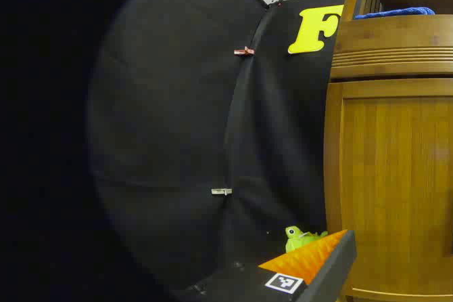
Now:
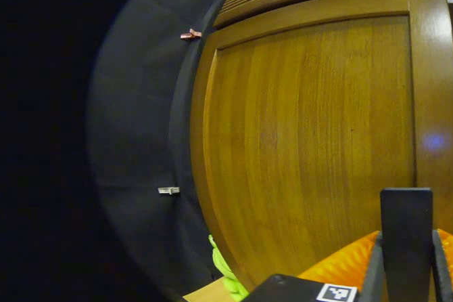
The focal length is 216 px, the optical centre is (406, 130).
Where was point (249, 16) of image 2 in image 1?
[362, 78]
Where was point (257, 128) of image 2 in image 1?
[383, 153]
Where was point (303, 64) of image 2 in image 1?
[412, 121]
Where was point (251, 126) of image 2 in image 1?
[379, 152]
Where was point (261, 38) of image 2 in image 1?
[380, 100]
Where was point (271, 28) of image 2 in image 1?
[387, 94]
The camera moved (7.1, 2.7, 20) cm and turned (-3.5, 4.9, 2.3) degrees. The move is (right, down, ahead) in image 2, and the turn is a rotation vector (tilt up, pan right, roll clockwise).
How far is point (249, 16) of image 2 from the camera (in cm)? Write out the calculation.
Match in image 1: (362, 78)
Lens distortion: too large to triangulate
Depth by eye ≈ 17.5 cm
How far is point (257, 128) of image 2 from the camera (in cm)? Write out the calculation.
Match in image 1: (383, 153)
Lens distortion: too large to triangulate
Depth by eye ≈ 17.0 cm
